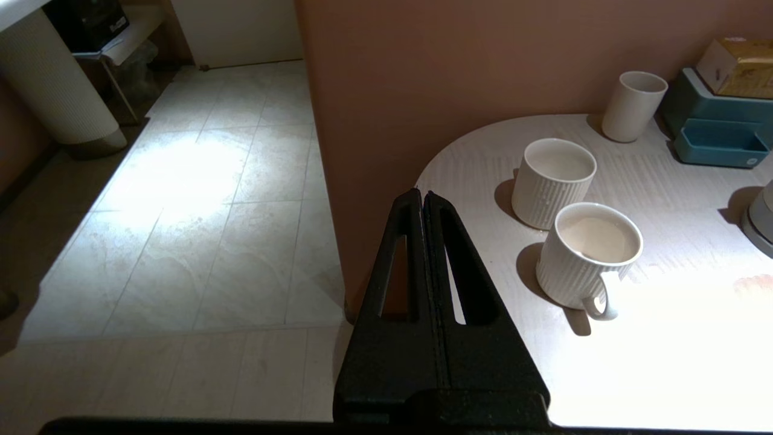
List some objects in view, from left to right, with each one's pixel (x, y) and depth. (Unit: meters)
1. clear plastic bag: [136, 80], 2.418 m
2. white cup: [553, 174], 0.566 m
3. white cup: [587, 251], 0.488 m
4. white cup: [636, 96], 0.624 m
5. teal plastic organizer: [687, 97], 0.660 m
6. teal plastic organizer: [700, 141], 0.660 m
7. brown cardboard box: [736, 66], 0.589 m

